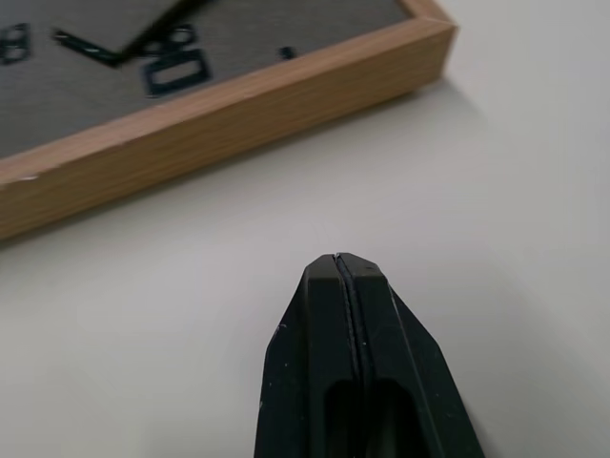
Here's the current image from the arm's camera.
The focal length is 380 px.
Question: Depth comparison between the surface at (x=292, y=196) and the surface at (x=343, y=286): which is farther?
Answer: the surface at (x=292, y=196)

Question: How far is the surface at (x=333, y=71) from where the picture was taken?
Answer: 110 millimetres

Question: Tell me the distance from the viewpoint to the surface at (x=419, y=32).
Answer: 113 millimetres

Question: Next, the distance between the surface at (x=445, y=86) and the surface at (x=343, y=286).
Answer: 97 millimetres

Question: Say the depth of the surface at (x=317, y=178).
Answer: 121 millimetres

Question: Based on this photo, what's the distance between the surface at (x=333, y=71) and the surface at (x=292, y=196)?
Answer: 39 millimetres

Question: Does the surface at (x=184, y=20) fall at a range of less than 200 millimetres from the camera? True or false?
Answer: true

